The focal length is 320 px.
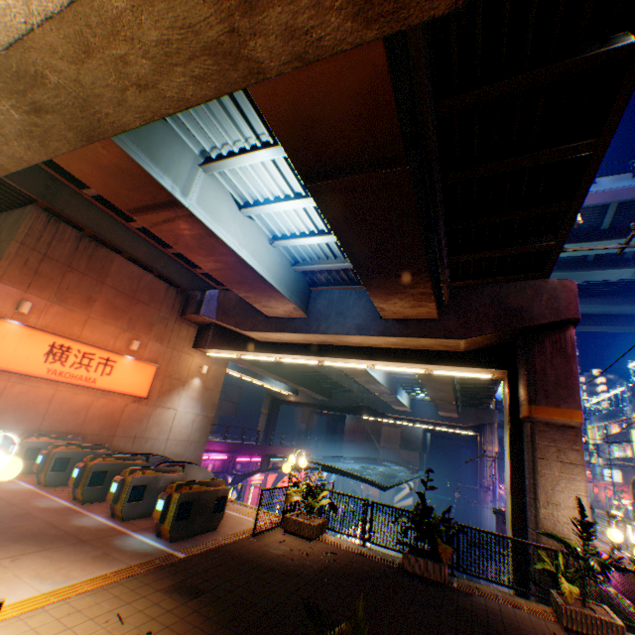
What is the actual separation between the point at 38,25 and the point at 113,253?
12490 millimetres

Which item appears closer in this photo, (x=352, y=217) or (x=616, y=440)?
(x=352, y=217)

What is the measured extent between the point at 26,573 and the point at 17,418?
8.12 metres

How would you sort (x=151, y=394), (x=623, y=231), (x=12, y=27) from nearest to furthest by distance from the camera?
(x=12, y=27), (x=151, y=394), (x=623, y=231)

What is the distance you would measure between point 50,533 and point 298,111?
9.71 m

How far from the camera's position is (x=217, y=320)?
16.0 m

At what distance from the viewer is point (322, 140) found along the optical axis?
216 inches

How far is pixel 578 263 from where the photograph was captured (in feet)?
108

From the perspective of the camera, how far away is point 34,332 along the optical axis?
1126cm

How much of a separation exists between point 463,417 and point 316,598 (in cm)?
3727

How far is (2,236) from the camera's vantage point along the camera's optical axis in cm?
1148

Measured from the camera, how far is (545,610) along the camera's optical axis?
24.3ft

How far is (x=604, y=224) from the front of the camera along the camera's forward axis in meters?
27.9

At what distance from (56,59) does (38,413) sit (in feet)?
40.0

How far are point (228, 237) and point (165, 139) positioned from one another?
2829 millimetres

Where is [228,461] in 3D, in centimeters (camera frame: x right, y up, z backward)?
(-758, -1233, -2711)

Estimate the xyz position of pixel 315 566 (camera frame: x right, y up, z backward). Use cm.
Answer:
(-6, -593, -758)

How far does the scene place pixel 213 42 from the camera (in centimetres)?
355

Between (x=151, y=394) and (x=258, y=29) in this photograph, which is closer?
(x=258, y=29)

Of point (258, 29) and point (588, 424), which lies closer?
point (258, 29)

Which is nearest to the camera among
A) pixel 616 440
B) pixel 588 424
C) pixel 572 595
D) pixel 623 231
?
pixel 572 595

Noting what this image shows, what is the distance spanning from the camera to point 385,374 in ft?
90.7

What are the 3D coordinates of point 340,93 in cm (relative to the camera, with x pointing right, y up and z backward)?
(34, 330, -468)
